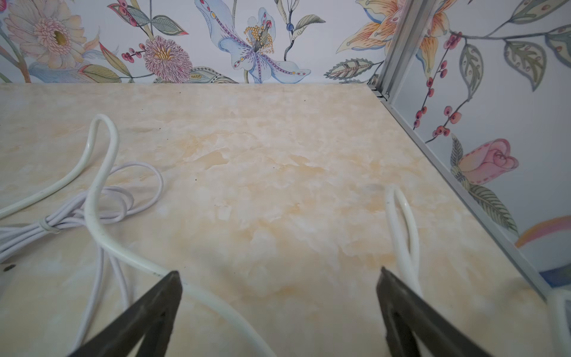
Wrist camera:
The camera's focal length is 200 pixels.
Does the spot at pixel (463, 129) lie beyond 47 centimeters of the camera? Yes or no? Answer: no
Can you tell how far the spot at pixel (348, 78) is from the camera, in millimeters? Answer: about 463 millimeters
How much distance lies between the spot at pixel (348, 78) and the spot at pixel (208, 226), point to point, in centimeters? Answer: about 43.2 centimeters
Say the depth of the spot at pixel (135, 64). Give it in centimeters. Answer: about 40.5 centimeters
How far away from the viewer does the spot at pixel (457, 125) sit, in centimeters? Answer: about 32.3 centimeters
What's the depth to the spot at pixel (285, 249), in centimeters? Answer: about 18.3 centimeters
